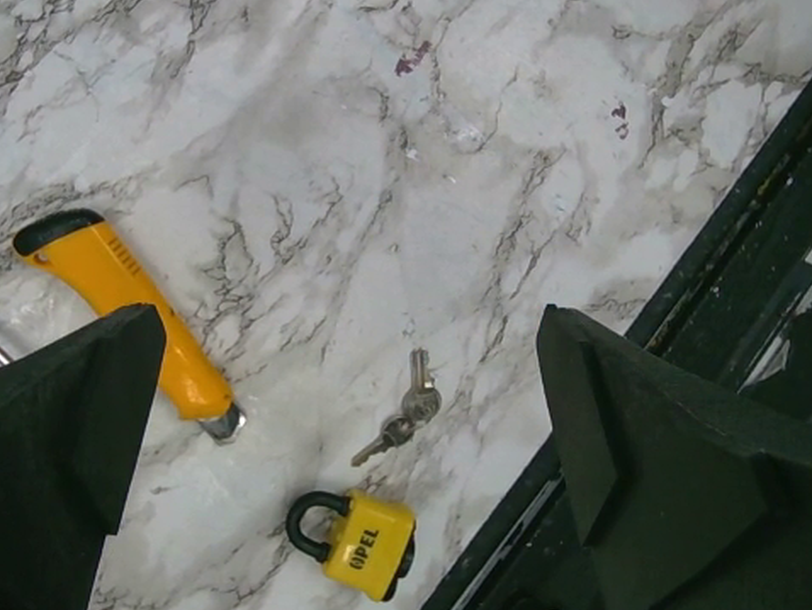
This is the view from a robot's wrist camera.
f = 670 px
How long is the padlock? A rough figure will do.
Answer:
Somewhere around 7 centimetres.
How wide is the padlock, for grasping purposes? A rough figure will do.
Answer:
That'd be about 5 centimetres.
Distance from the padlock at (367, 554) to the key at (398, 430)? A rough figure will do.
Answer:
roughly 7 centimetres
